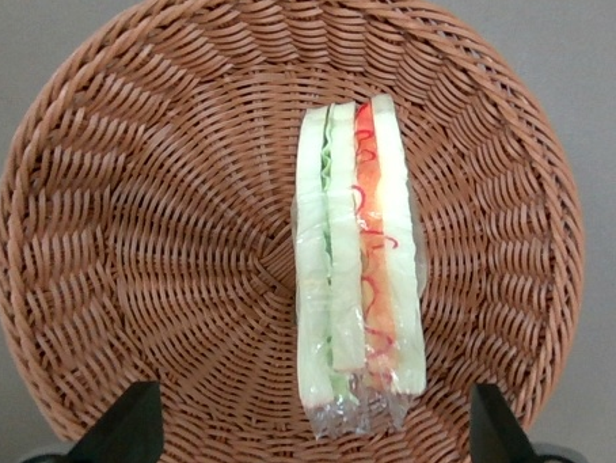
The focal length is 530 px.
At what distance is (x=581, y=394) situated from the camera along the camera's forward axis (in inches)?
12.39

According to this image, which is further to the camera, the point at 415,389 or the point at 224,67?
the point at 224,67

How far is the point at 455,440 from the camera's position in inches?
11.12

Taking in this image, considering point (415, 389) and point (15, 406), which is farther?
point (15, 406)

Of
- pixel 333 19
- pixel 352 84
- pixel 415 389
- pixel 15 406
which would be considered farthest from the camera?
pixel 15 406

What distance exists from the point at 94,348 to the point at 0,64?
6.64 inches

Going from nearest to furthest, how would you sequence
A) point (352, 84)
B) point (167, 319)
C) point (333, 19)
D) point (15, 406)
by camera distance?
1. point (333, 19)
2. point (352, 84)
3. point (167, 319)
4. point (15, 406)

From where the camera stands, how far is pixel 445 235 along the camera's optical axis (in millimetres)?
290

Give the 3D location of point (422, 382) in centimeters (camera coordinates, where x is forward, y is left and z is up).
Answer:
(19.1, -4.2, -5.5)

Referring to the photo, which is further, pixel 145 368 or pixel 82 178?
pixel 145 368

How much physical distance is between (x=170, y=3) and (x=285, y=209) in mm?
117

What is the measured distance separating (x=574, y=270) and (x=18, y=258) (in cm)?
27.5

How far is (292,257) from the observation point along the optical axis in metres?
0.297

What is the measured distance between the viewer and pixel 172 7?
9.64 inches

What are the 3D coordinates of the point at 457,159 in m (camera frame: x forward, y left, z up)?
(0.287, -0.084, 0.040)

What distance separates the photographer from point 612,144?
0.290 meters

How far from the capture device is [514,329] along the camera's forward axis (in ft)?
0.896

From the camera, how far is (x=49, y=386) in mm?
284

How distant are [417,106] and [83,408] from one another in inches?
9.51

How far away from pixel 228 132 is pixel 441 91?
0.117 metres

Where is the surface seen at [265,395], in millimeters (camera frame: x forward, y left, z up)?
(316, 25, -97)

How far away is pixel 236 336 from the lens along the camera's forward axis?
1.024 ft

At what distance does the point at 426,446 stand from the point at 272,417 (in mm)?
92
